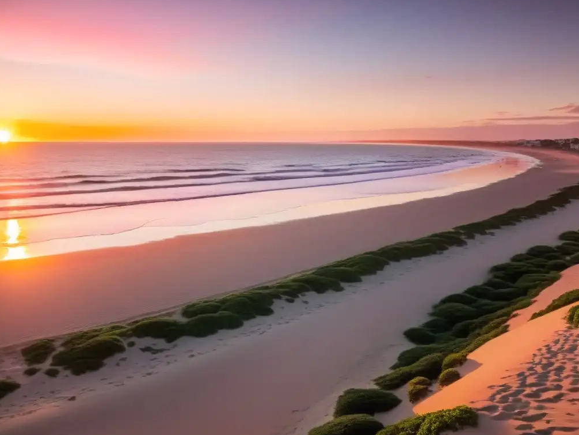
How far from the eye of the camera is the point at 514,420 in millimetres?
5986

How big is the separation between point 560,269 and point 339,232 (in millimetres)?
10853

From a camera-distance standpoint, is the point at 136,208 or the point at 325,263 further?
the point at 136,208

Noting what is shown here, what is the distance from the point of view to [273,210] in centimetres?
3266

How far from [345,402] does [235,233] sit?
16.1 metres

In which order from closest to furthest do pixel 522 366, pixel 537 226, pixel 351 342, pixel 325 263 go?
pixel 522 366 < pixel 351 342 < pixel 325 263 < pixel 537 226

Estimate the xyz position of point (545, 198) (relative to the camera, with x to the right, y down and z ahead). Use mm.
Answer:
(20499, -1520, 35790)

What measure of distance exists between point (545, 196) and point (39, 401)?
38.9 metres

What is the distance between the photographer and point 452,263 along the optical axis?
18.8 m

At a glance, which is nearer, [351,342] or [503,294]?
[351,342]

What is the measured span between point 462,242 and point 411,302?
8381 millimetres

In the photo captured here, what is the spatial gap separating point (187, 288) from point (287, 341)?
204 inches

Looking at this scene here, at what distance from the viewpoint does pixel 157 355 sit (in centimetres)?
1138

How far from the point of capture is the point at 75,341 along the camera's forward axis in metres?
11.5

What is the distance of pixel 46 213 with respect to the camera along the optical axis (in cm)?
3181

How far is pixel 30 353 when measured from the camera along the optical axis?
11.0m

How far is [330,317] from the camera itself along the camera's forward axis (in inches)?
538

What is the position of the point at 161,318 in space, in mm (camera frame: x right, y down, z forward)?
(-3659, 2895, 12792)

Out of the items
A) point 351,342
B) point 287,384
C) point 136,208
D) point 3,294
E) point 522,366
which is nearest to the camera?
point 522,366

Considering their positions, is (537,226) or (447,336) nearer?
(447,336)

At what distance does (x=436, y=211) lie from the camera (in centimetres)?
3090

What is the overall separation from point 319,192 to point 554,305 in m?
33.9

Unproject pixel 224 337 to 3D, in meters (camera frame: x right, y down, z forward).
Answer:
(-1.77, 3.29, 12.25)
